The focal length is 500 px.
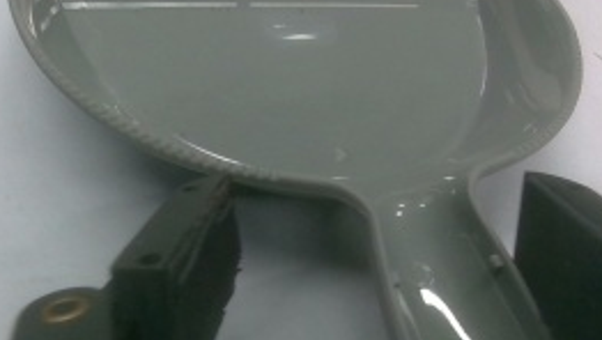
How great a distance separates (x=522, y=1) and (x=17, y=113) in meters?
0.174

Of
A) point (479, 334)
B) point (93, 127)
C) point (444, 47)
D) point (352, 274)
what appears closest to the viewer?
point (479, 334)

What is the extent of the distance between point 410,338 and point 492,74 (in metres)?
0.115

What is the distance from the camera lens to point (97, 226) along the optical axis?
0.135 meters

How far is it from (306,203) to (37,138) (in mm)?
81

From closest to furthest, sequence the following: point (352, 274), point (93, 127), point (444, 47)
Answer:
point (352, 274)
point (93, 127)
point (444, 47)

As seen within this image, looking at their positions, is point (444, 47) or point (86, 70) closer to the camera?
point (86, 70)

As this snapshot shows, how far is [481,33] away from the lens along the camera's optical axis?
0.605ft

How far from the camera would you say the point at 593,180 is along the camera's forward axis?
0.540ft

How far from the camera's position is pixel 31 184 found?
0.140 metres

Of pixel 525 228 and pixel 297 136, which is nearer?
pixel 525 228

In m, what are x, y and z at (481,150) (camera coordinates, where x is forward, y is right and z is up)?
(0.134, 0.050, 0.005)

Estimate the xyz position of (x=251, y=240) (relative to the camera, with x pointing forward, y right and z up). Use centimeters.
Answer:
(13.8, -1.3, -1.9)

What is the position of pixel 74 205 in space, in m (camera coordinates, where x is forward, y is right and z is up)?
(0.138, -0.061, -0.010)

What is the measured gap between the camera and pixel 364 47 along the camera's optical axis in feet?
0.612

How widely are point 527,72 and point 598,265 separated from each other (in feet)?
0.347

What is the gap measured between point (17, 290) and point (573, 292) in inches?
4.75

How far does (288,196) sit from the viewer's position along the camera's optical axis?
141 mm

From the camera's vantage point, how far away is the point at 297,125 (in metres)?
0.160

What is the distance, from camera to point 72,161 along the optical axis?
0.146 meters

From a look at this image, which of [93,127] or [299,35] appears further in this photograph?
[299,35]

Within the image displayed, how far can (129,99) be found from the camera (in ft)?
0.520

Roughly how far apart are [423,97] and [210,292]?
0.116 meters
